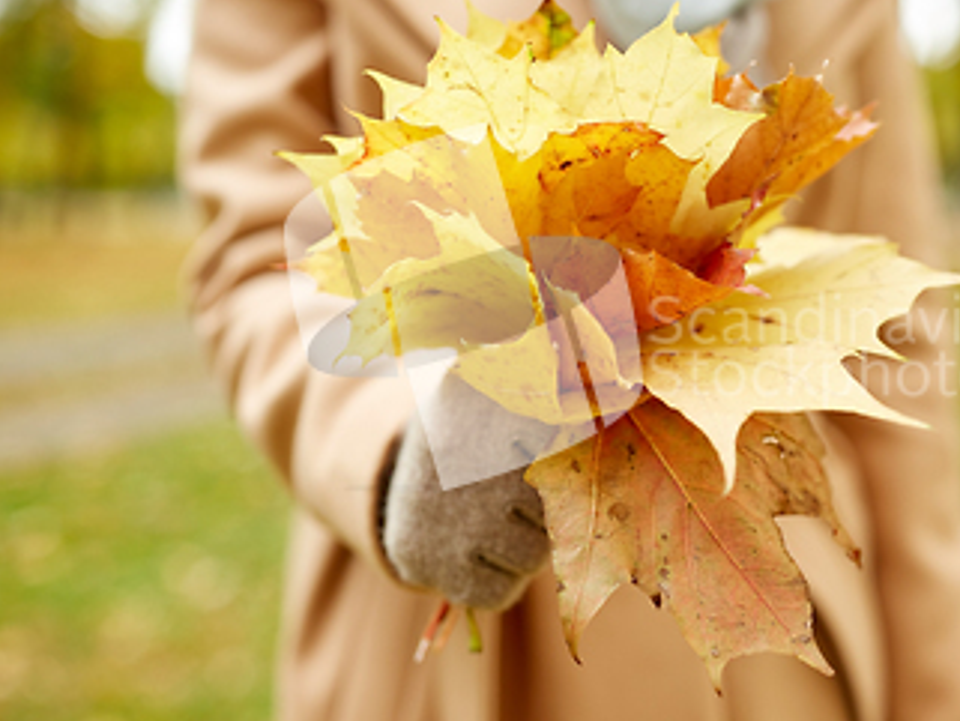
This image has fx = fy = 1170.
Range to the bouquet of maple leaves near (683,288)?
A) 21 cm
B) 43 cm
C) 88 cm
B
